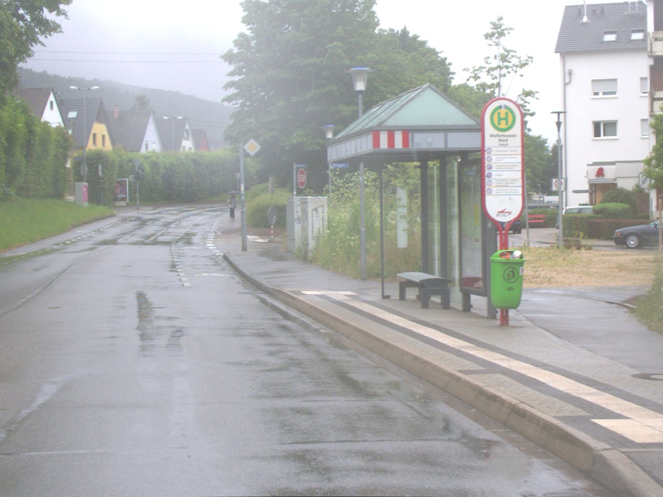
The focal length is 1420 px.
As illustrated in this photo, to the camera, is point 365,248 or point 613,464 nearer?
point 613,464

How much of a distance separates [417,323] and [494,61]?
1197 cm

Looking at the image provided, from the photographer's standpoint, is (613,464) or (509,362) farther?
(509,362)

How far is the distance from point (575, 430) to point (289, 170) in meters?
61.6

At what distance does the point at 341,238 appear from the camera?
34.9 meters

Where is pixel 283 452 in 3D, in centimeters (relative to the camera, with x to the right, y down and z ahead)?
(-31, 130, 912)

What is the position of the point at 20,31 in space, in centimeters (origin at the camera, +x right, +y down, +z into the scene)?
(-750, -520, 3409)

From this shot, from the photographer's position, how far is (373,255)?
28.0m

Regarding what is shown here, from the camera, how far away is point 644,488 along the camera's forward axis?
25.5 feet

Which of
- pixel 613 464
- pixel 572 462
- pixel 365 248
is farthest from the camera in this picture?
pixel 365 248

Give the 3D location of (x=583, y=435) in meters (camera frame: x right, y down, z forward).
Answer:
(1.61, 1.19, 9.07)

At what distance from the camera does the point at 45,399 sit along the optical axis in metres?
11.7

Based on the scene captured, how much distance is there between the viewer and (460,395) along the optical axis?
12.0 m

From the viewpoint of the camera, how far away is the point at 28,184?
72.1 m

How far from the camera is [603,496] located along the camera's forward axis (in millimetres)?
8012

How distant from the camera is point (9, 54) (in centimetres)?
3516

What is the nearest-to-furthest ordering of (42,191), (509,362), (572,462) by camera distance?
(572,462), (509,362), (42,191)

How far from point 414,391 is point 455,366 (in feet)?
2.36

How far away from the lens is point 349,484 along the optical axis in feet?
26.9

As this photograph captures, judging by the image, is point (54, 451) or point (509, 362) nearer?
point (54, 451)

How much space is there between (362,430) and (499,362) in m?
3.64

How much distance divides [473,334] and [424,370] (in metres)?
3.30

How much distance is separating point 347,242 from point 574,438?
23.8m
